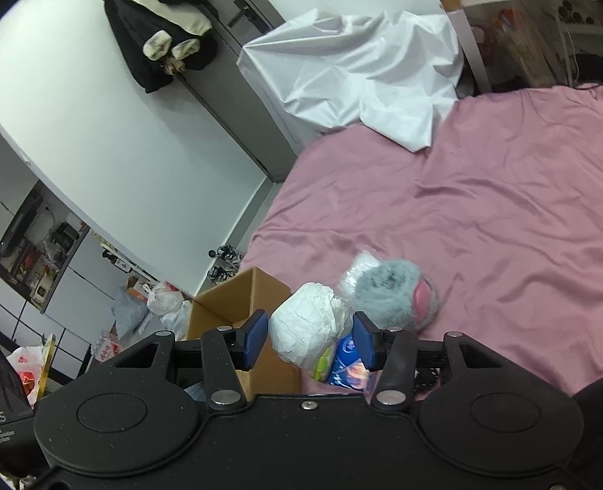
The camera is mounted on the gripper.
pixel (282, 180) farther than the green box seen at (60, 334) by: not found
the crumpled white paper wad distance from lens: 5.0 inches
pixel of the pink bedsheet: (490, 207)
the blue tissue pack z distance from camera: 11.6 inches
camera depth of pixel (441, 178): 15.3 inches
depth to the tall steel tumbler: no tall steel tumbler in this image
